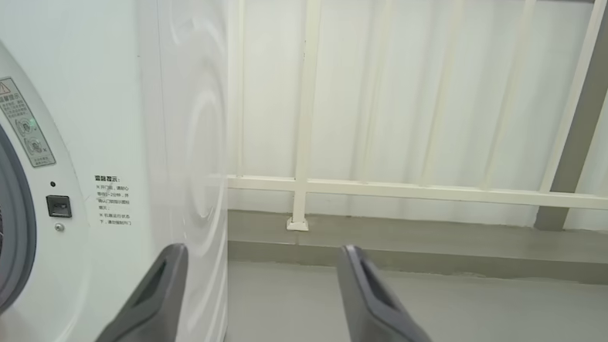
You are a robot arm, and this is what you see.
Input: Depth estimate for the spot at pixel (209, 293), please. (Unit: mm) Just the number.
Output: 589
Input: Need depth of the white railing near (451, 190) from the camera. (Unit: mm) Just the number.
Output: 1181
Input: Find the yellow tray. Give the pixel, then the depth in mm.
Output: Not found
